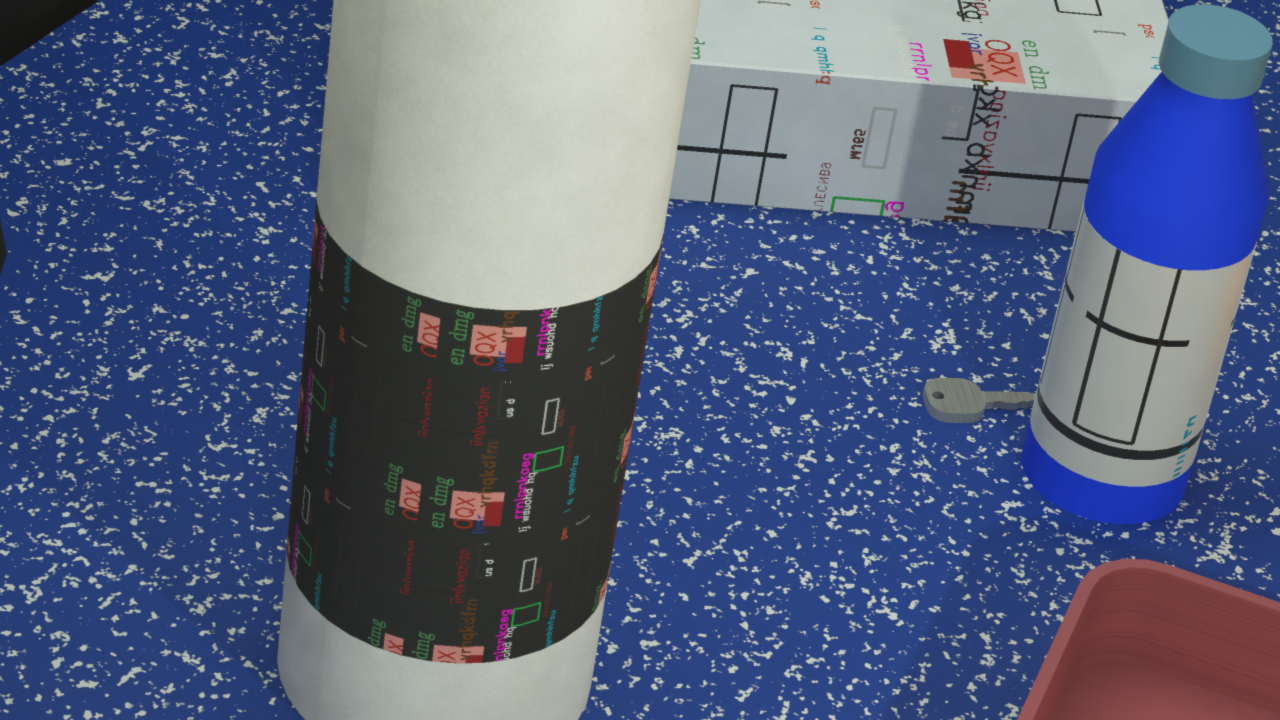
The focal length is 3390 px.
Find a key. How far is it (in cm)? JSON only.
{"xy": [968, 400], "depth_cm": 107.2}
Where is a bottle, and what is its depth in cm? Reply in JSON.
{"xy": [1154, 278], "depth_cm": 98.3}
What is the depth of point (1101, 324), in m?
1.000
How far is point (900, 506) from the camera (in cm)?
103.0
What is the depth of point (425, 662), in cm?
88.8
